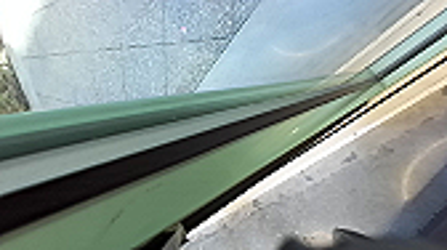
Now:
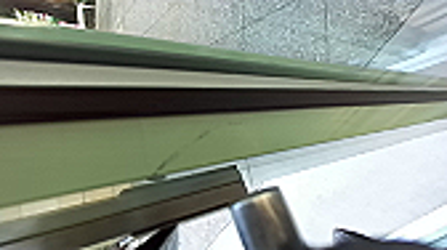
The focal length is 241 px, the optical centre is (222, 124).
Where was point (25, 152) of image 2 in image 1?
out of view
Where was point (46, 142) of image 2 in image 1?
out of view
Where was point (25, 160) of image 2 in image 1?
out of view
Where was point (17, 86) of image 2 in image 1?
out of view
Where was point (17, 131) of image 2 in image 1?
out of view
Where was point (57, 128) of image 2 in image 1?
out of view
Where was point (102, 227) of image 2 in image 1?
out of view
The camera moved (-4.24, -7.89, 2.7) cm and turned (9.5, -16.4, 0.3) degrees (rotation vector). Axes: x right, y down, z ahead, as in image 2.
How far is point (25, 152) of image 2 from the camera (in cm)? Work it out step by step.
In image 1: out of view, so can't triangulate
Depth ~ 12.0 cm
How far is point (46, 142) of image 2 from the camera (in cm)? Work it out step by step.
In image 1: out of view, so can't triangulate
Depth ~ 12.7 cm
